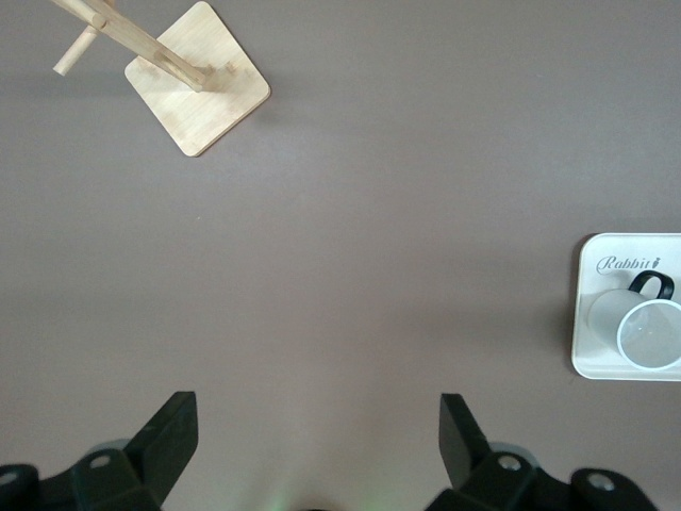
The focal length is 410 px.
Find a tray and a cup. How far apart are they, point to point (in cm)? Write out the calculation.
Tray: pixel (613, 258), depth ~ 59.9 cm
Cup: pixel (640, 327), depth ~ 61.3 cm
Offset across the image ~ 11.5 cm
Depth offset = 61.3 - 59.9 = 1.4 cm
Distance = sqrt(offset across the image**2 + depth offset**2) = sqrt(11.5**2 + 1.4**2) = 11.6 cm
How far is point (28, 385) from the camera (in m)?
0.698
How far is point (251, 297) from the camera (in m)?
0.648
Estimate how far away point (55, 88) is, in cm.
62.3
